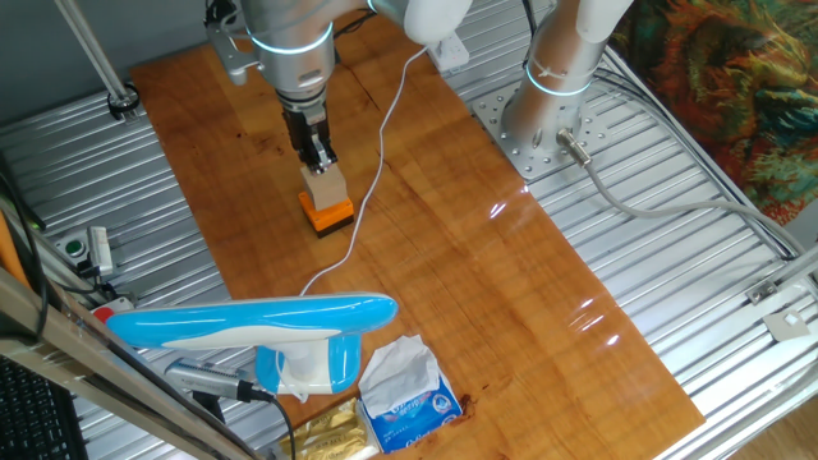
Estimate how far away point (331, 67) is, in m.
0.751
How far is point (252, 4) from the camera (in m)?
0.629
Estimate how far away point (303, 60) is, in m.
0.701
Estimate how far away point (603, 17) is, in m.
0.919
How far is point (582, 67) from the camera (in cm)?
102.4
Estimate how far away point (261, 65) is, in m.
0.727
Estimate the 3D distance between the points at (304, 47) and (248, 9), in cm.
7.3
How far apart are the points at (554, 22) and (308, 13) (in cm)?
49.6
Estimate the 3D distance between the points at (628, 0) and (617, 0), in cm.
3.0
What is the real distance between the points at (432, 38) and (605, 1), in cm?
37.4
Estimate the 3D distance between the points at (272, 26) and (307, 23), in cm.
3.8
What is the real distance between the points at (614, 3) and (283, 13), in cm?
53.8
